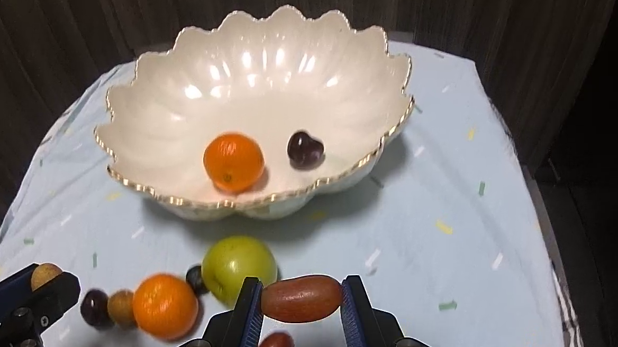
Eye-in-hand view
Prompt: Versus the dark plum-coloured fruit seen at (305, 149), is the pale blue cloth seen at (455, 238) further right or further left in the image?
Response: right

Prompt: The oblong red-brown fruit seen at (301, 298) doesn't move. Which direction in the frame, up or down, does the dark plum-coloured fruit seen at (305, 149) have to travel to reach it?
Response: down

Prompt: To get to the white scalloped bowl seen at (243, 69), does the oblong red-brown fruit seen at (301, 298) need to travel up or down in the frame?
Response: up

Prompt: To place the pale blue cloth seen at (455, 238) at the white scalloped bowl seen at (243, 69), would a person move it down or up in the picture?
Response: up

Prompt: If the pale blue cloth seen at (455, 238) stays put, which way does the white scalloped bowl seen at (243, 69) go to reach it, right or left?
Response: right

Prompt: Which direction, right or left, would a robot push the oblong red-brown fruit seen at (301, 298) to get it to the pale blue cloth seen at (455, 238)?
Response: right

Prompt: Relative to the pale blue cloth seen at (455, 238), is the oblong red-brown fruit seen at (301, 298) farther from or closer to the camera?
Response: closer

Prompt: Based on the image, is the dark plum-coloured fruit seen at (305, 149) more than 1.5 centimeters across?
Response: yes

